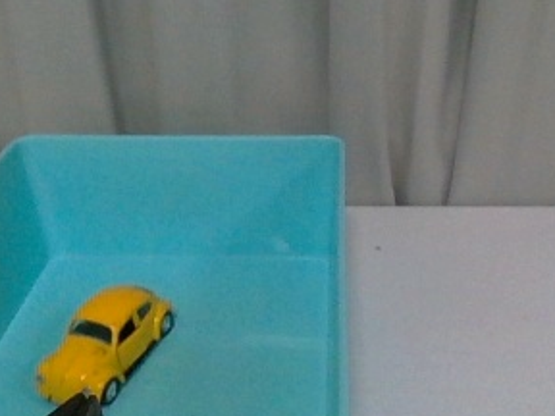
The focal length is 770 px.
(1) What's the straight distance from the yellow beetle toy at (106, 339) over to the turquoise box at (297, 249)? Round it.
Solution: 20 cm.
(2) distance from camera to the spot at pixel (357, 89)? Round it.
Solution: 60 cm.
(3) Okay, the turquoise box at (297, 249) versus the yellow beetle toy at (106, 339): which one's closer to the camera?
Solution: The yellow beetle toy.
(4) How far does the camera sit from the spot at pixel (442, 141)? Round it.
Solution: 64 cm.
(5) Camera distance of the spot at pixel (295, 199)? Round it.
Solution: 59 cm.
